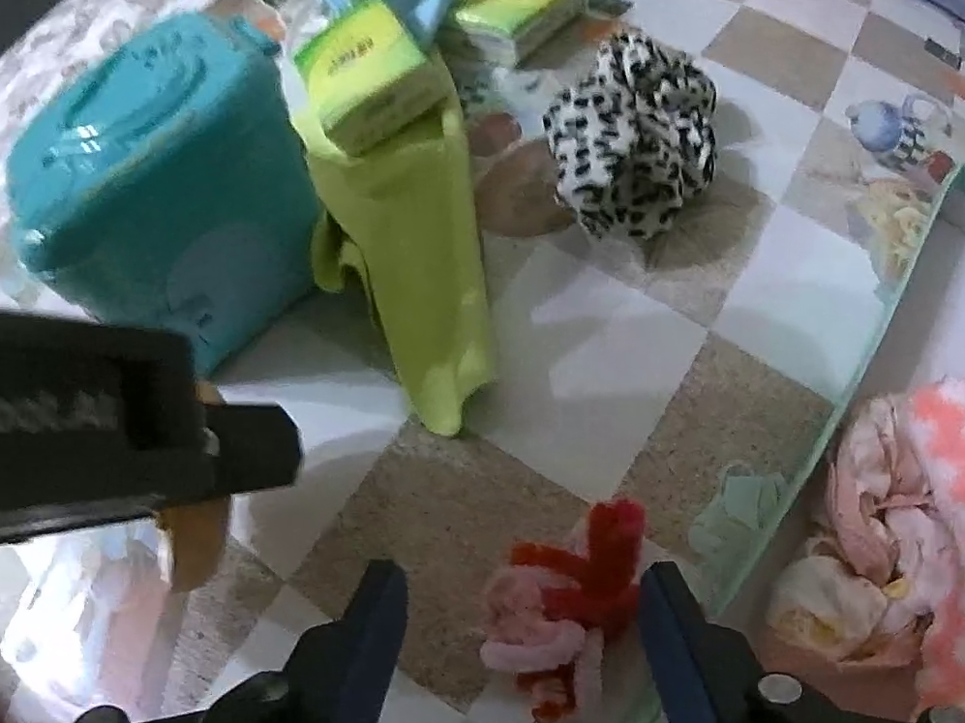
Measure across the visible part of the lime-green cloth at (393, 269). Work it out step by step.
Physical size ≈ 5.0 cm
Endpoints: (315, 280), (481, 258)
Size in the image = sqrt((481 - 315)^2 + (280 - 258)^2) = 167 px
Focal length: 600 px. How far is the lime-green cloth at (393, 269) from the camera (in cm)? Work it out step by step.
Depth = focal length * physical size / size in the image = 600 * 5.0 / 167 = 18.0 cm
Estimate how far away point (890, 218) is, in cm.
19.3
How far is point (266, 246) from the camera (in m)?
0.16
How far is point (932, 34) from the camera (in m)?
0.24
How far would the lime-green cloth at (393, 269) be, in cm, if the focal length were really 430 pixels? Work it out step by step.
Depth = focal length * physical size / size in the image = 430 * 5.0 / 167 = 12.9 cm
